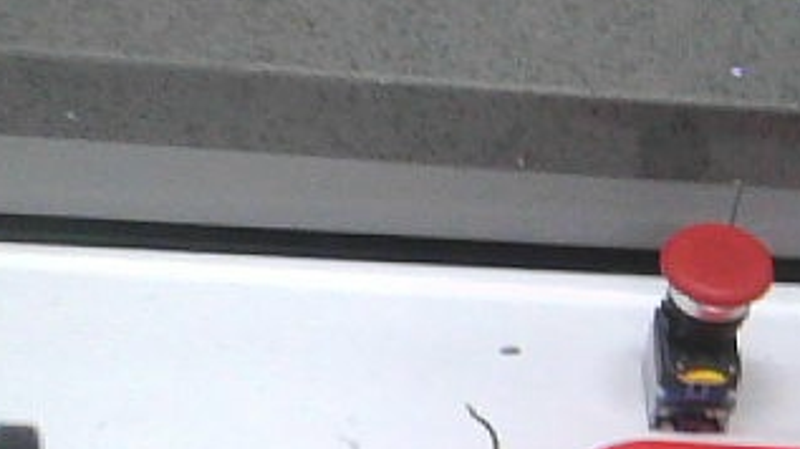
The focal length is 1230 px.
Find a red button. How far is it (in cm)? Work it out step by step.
Pixel: (715, 263)
Opposite edges: (662, 266), (770, 266)
Span in the image = 770 - 662 = 108 px
True span ≈ 3.7 cm
Depth = focal length · true span / span in the image = 1230 · 3.7 / 108 = 42.1 cm
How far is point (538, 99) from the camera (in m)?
0.46
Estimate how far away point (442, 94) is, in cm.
46.1
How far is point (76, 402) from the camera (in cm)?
45.6
